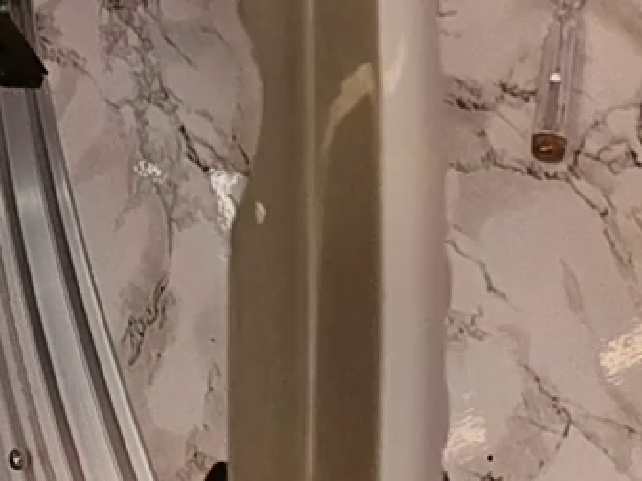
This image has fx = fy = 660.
Is the distance from the camera to the surface at (487, 313) greater than the distance to the surface at (131, 307)?
=> no
Depth estimate for the surface at (560, 357), please. Answer in cm.
=> It's roughly 22.4 cm from the lens.
What's the as-the-crow-flies distance from the surface at (558, 202) to the surface at (487, 313)? Answer in cm.
=> Roughly 4.9 cm.
What distance separates the surface at (464, 368) from the camera? Answer in cm.
=> 23.6 cm or so.
Give an estimate of the distance between the surface at (464, 368) and the surface at (131, 307). Answer in cm.
=> Around 15.1 cm.
how far away is the surface at (558, 202) from the camera in this shot
Answer in cm.
=> Depth: 23.5 cm.
Tell me the distance from the viewpoint to the surface at (512, 428). Answer in cm.
=> Somewhere near 22.5 cm.
